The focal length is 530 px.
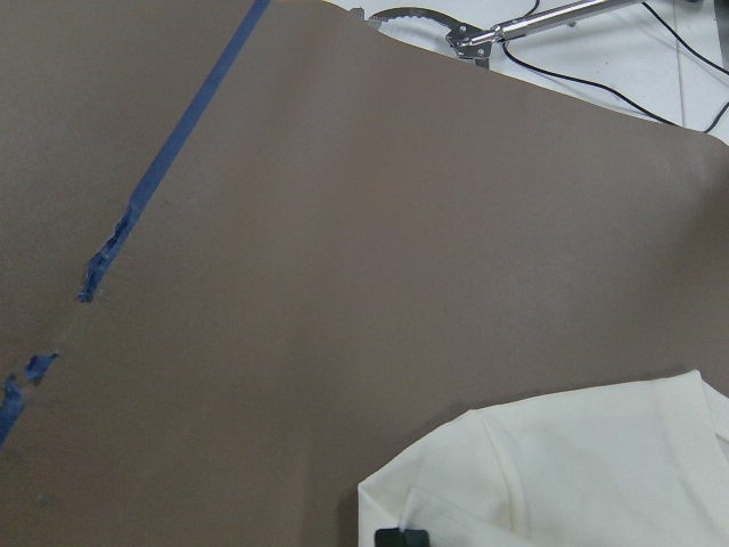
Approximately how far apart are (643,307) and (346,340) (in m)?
0.176

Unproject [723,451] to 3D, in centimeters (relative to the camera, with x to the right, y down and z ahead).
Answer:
(18.5, 9.0, 27.1)

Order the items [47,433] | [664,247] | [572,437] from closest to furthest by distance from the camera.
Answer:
[47,433]
[572,437]
[664,247]

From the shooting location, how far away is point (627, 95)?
0.573 m

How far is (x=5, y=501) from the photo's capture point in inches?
8.24

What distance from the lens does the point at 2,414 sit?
0.737 feet

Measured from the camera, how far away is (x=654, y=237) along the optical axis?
1.099ft

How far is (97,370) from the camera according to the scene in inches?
9.44

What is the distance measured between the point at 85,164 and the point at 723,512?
0.374 m

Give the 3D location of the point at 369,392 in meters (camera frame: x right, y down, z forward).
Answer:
(0.002, 0.056, 0.256)

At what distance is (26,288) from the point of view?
0.828 feet

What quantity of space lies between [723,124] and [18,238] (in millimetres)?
661

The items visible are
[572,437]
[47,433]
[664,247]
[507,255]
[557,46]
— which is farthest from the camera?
[557,46]

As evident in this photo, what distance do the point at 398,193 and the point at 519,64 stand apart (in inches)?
13.25

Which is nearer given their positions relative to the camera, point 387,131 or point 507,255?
point 507,255

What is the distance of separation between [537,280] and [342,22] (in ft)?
0.769

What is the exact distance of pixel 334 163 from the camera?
32.1 cm

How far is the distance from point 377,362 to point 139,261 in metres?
0.131

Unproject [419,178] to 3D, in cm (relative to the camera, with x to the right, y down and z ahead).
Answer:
(3.4, -6.1, 32.7)

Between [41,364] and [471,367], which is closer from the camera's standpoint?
[41,364]

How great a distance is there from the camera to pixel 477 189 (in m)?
0.330

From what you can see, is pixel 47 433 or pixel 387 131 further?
pixel 387 131

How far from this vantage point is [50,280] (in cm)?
25.6
